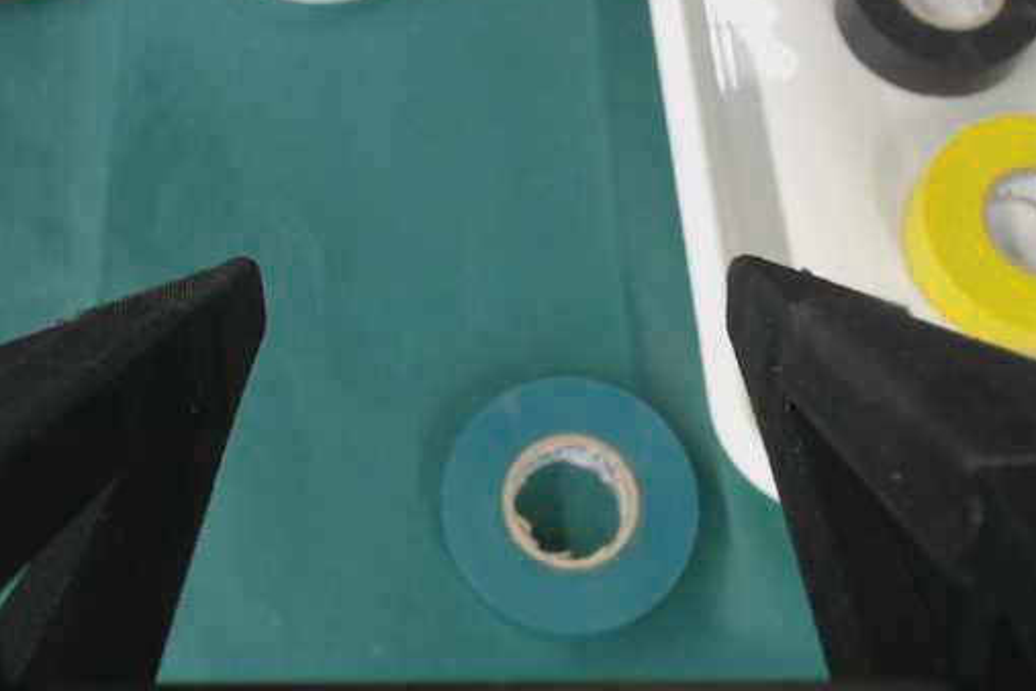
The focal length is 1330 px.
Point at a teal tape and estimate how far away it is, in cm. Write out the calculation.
Position in the image: (481, 530)
Edge pixels: (440, 505), (699, 505)
Apparent size = 699 − 440 = 259 px
True size ≈ 7.1 cm
Distance = focal length × true size / apparent size = 1330 × 7.1 / 259 = 36.5 cm
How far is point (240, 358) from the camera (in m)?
0.152
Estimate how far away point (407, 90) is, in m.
0.431
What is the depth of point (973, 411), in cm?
9.8
